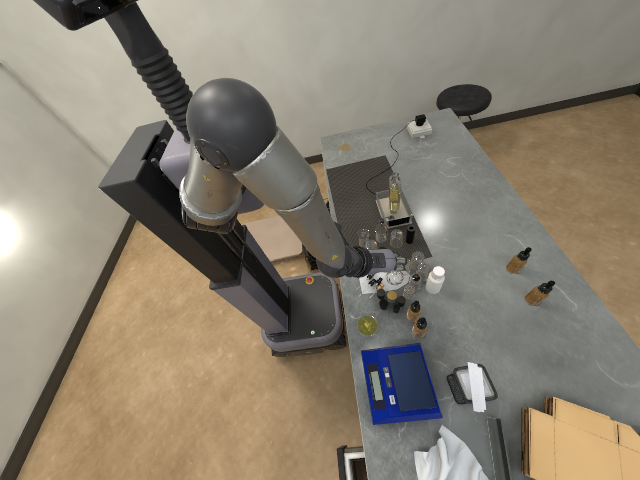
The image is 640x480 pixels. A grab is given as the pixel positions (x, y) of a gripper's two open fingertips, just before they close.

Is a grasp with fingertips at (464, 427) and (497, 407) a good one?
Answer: No

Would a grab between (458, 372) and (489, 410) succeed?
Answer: No

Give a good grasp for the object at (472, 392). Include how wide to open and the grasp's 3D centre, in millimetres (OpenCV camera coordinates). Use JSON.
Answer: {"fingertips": [[452, 390], [489, 379]], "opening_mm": 84, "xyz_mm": [341, 327, 572]}

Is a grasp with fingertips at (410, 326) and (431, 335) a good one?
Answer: No

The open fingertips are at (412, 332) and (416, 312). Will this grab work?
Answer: No

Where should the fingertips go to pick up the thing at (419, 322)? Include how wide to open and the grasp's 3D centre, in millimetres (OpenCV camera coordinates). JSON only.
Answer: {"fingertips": [[411, 316], [432, 333]], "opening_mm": 62, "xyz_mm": [260, 217, 650]}

